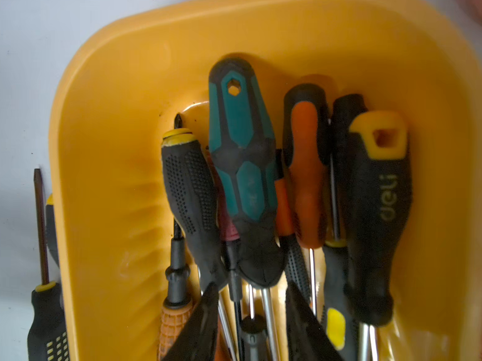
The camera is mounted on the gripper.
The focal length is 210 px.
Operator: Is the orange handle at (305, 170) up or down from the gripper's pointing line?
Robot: To aim directly at the orange handle at (305, 170), the end effector must shift, in its own frame, up.
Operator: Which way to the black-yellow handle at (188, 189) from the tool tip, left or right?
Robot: I'm going with left.
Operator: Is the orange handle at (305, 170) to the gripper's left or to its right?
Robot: From what I can see, right.
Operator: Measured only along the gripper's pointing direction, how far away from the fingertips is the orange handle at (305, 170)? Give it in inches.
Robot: Roughly 1.4 inches ahead of the tips.
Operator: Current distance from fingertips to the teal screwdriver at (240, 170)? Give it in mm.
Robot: The fingertips are 53 millimetres from the teal screwdriver at (240, 170).
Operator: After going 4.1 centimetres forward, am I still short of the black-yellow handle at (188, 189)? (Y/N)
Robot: N
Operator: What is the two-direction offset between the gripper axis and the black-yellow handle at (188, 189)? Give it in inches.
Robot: To line the gripper up with the black-yellow handle at (188, 189) in its own frame, it should move 1.2 inches left and 1.4 inches up.
